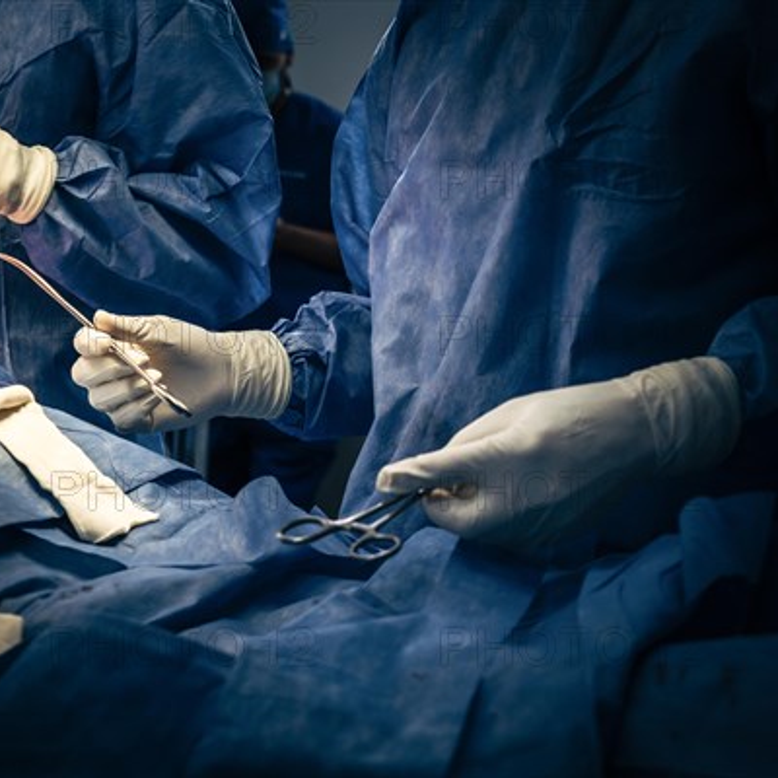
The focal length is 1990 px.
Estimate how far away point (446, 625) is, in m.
1.306
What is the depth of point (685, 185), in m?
1.479
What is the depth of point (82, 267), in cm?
198.2
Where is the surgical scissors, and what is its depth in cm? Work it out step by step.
Position in the image: (358, 526)
Endpoints: (279, 539), (430, 491)
Size in pixels = √((430 - 279)² + (539 - 491)²) = 158 px
Actual size ≈ 11.5 cm
Distance = focal length × actual size / size in pixels = 1990 × 11.5 / 158 = 144.8 cm
